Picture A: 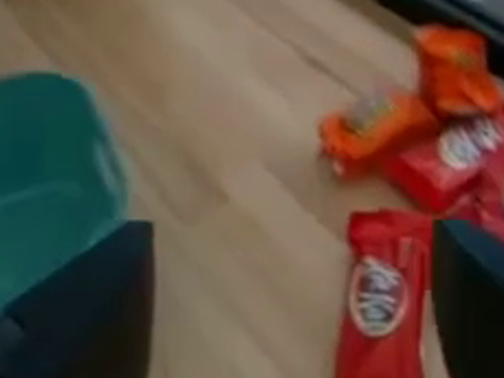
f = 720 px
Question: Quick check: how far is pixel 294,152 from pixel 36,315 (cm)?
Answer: 26.8 centimetres

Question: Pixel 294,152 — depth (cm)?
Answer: 33.7 centimetres

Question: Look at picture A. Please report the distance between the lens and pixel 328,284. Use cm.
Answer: 28.6 centimetres

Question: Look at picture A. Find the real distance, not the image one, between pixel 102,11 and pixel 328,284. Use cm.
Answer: 23.9 centimetres

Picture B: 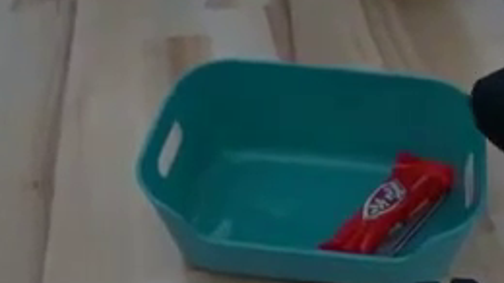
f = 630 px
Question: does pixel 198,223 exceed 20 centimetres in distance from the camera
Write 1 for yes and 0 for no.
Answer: 1

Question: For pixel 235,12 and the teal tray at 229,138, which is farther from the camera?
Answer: pixel 235,12

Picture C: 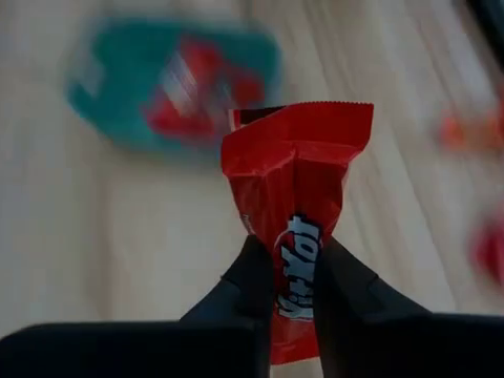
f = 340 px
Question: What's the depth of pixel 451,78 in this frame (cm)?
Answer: 33.4 centimetres

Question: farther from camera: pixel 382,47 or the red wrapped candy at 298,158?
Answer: pixel 382,47

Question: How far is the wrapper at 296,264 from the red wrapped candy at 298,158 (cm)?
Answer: 2.8 centimetres

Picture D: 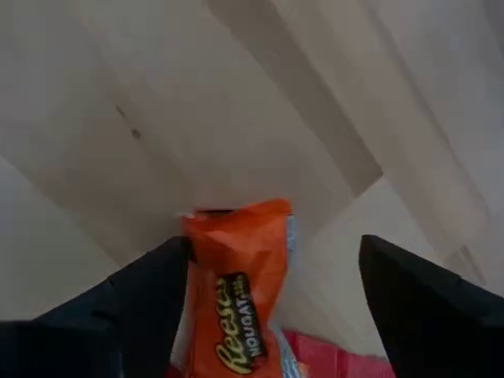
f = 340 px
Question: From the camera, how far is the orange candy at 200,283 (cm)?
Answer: 10.4 centimetres

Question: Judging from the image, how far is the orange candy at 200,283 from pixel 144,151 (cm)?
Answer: 4.4 centimetres

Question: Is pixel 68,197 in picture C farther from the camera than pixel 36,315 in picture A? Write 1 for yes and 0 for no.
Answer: 1

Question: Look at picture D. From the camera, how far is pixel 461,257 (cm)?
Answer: 14.0 centimetres

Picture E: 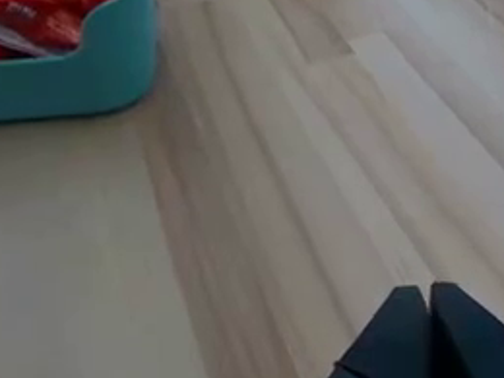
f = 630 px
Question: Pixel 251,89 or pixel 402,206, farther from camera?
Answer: pixel 251,89

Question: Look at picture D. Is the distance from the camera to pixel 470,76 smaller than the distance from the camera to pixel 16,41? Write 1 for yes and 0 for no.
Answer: 0

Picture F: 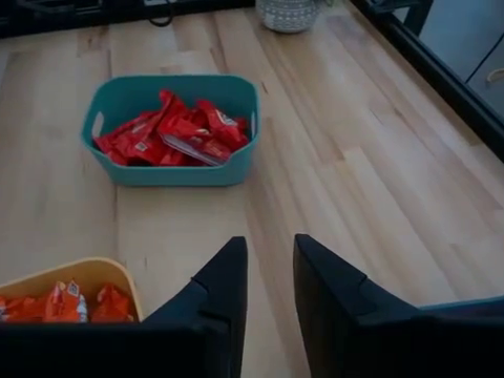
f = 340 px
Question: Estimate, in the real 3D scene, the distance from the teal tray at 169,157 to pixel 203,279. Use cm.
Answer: 24.2 centimetres

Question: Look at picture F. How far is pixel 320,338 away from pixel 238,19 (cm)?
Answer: 53.4 centimetres

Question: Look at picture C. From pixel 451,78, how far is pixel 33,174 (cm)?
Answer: 39.5 centimetres

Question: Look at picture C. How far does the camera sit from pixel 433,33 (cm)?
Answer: 35.6 centimetres

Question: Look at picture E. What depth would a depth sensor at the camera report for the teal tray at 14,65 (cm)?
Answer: 27.3 centimetres

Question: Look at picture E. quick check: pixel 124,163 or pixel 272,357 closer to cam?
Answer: pixel 272,357

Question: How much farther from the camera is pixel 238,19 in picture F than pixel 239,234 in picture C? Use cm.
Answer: 25.4 centimetres

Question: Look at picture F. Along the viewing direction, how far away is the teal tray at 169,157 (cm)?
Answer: 30.2 centimetres

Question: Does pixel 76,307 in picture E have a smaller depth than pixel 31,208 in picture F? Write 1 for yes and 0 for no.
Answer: 1

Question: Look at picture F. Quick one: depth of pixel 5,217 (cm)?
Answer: 29.6 centimetres

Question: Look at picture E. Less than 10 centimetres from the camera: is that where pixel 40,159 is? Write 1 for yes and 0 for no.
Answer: 0

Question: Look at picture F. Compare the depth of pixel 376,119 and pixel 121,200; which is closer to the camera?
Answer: pixel 121,200

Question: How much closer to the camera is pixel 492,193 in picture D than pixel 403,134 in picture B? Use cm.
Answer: 19.8 centimetres

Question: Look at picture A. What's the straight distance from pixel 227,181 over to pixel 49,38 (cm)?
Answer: 16.2 centimetres

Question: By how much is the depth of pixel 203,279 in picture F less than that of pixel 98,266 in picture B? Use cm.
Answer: 25.2 centimetres

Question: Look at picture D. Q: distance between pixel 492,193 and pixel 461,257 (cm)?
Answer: 2.8 centimetres

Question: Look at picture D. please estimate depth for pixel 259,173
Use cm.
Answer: 11.4 centimetres

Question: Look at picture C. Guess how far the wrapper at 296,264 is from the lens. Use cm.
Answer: 9.0 centimetres

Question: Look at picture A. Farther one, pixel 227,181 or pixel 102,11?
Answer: pixel 102,11

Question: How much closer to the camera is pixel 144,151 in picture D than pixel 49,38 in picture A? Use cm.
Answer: 30.7 centimetres

